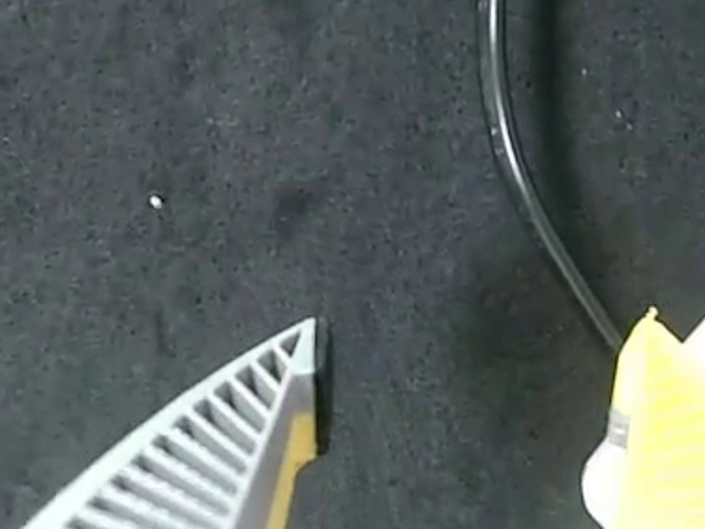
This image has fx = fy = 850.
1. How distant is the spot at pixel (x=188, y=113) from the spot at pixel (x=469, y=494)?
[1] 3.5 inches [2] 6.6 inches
1
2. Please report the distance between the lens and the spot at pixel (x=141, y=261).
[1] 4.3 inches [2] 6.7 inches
2
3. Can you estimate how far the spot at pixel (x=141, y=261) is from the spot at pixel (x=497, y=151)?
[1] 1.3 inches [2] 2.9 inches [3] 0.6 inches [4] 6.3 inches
2
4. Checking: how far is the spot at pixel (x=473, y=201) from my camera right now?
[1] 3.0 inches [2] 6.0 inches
2
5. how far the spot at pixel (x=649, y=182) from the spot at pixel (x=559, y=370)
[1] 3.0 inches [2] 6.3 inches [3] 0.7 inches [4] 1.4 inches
4
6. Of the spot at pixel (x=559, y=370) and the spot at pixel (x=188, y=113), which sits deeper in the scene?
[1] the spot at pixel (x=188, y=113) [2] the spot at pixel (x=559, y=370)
1
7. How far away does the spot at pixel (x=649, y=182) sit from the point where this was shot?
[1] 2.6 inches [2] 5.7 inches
2
